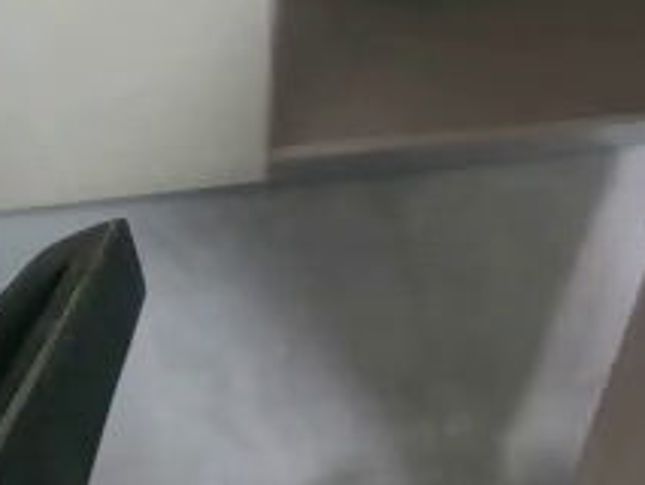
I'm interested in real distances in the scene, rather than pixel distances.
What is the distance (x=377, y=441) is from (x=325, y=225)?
0.654ft

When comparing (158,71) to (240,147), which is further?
(240,147)

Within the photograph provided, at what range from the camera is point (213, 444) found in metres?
0.83

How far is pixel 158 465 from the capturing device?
0.82 meters

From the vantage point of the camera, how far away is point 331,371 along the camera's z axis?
2.830ft

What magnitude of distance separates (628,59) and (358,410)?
1.253 feet

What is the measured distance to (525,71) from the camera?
828mm

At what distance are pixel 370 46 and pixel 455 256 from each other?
21.1 cm

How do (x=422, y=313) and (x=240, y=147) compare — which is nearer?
(x=240, y=147)

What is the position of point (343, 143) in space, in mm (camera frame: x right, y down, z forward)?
(20, -76, 787)

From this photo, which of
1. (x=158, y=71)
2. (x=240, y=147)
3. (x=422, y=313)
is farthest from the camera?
(x=422, y=313)

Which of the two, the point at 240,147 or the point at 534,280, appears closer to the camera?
the point at 240,147

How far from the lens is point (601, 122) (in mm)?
830

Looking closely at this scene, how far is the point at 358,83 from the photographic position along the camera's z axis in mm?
807

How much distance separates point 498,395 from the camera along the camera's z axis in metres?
0.86

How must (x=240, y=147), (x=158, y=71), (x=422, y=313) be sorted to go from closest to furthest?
1. (x=158, y=71)
2. (x=240, y=147)
3. (x=422, y=313)

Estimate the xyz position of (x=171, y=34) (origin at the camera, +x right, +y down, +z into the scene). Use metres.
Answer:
(-0.087, -0.123, 0.615)

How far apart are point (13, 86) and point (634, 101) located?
0.49 m

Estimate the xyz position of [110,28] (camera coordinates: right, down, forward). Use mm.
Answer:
(-120, -123, 602)

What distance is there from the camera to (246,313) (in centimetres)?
87.4

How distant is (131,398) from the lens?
83.3 cm

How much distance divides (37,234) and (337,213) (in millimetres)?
257

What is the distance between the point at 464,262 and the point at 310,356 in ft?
0.55
